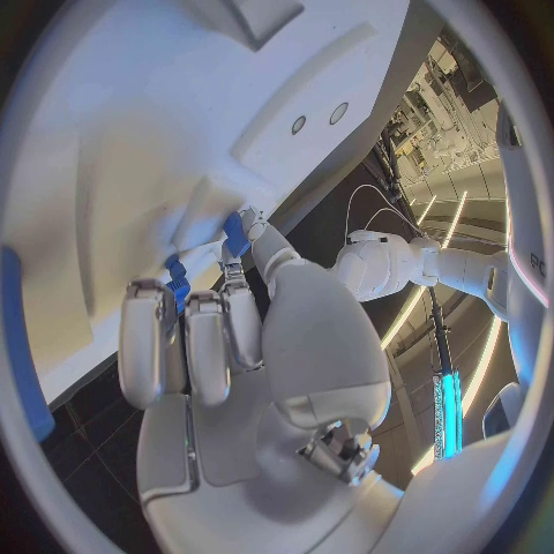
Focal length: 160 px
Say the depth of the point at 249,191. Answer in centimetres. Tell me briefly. The camera is separated from the point at 249,191 by 12.4 cm.
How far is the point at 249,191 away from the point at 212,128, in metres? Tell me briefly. The point at 212,128 lies at a distance from the point at 249,191 of about 0.069 m.
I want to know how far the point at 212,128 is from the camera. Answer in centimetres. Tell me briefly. Relative to the camera, the point at 212,128 sits at a depth of 5.6 cm.
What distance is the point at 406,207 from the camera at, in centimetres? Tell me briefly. From the lens, the point at 406,207 is about 52.1 cm away.
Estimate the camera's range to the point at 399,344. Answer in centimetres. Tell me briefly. The point at 399,344 is at a depth of 260.1 cm.
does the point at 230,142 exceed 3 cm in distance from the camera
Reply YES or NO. YES
